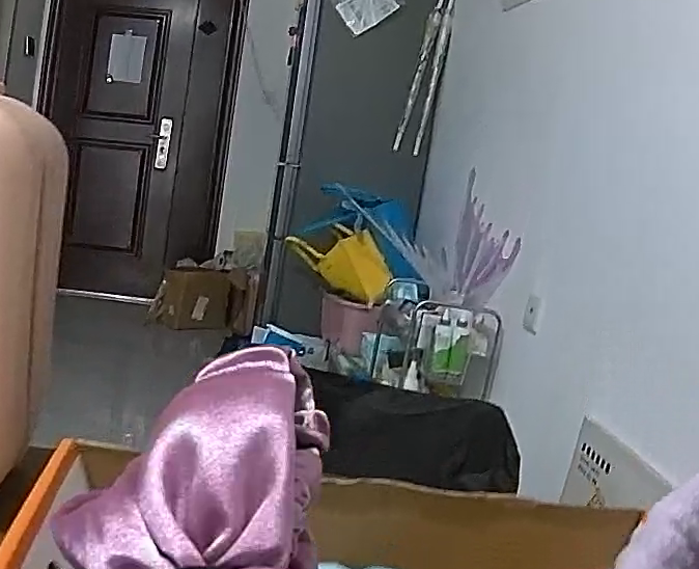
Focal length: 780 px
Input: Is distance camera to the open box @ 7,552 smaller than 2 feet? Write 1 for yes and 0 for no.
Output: 1
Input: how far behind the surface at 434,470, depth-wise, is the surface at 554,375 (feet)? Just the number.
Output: 1.6
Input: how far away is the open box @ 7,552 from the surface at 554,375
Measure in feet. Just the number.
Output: 5.1
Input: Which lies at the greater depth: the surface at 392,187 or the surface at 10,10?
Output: surface at 10,10
